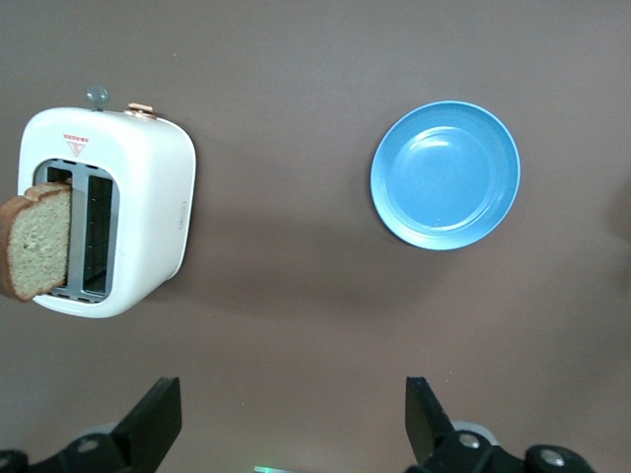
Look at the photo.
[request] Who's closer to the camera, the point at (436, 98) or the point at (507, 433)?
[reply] The point at (436, 98)
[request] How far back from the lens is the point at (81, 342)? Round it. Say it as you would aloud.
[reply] Sixty-one centimetres
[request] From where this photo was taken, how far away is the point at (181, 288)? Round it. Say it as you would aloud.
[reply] Fifty-eight centimetres
